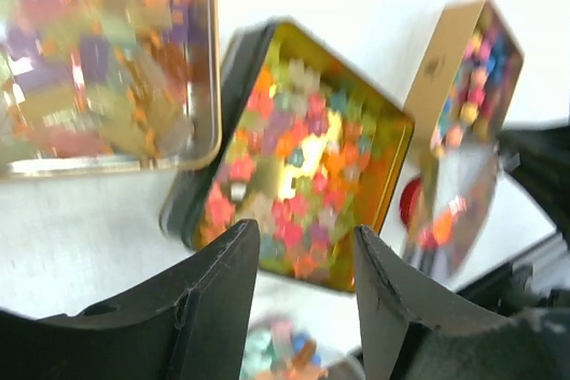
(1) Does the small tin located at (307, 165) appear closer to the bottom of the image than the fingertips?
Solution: No.
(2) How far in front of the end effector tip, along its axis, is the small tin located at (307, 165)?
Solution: That'd be 0.166 meters.
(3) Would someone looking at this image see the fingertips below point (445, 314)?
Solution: No.
